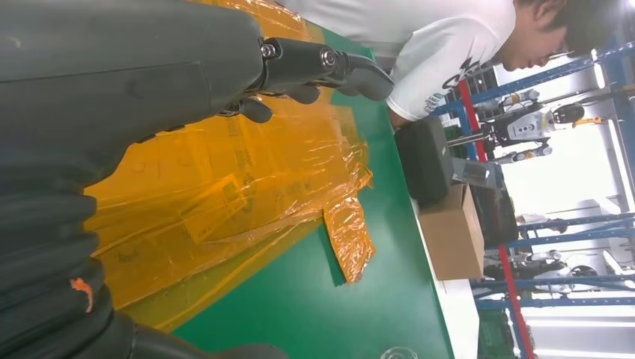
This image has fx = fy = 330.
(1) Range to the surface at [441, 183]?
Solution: ~33.9 in
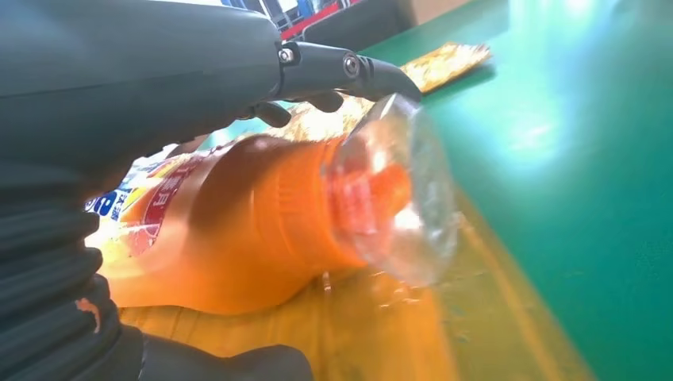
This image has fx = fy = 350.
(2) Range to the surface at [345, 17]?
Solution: ~29.2 in
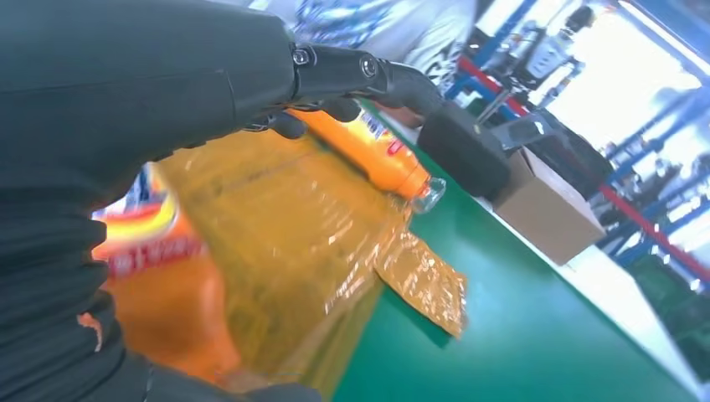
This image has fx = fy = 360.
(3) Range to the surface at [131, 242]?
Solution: ~7.2 in
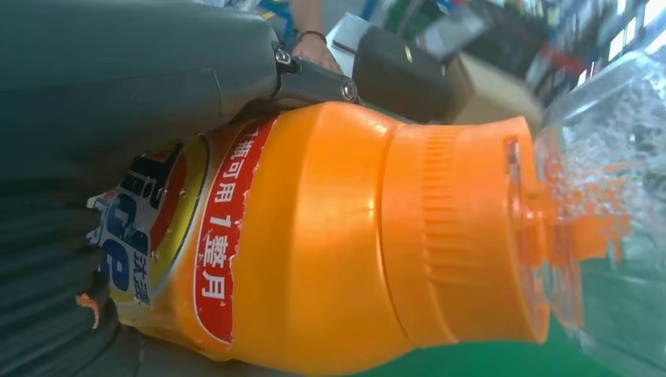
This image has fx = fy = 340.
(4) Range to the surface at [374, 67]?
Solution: ~28.4 in
